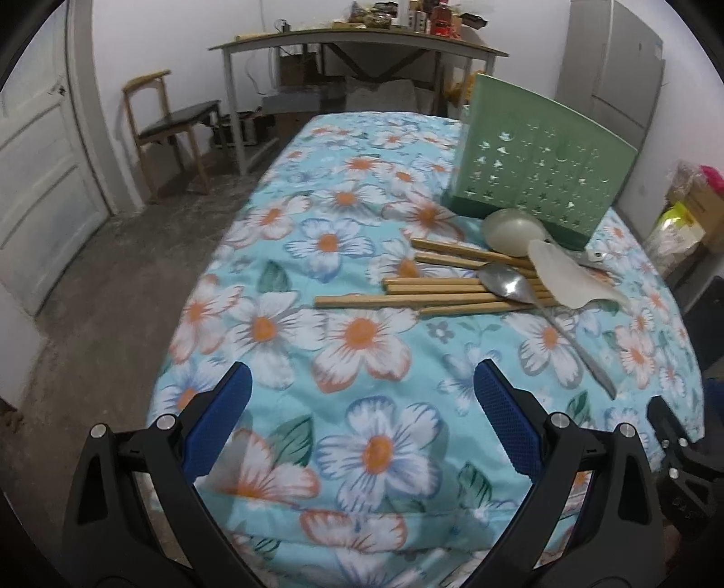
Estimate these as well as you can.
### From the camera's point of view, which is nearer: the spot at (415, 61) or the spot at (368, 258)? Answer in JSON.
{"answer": "spot at (368, 258)"}

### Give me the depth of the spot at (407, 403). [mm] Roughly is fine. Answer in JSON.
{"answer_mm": 140}

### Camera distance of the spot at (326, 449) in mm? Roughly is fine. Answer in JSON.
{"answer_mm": 124}

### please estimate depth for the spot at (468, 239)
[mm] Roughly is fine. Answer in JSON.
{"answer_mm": 231}

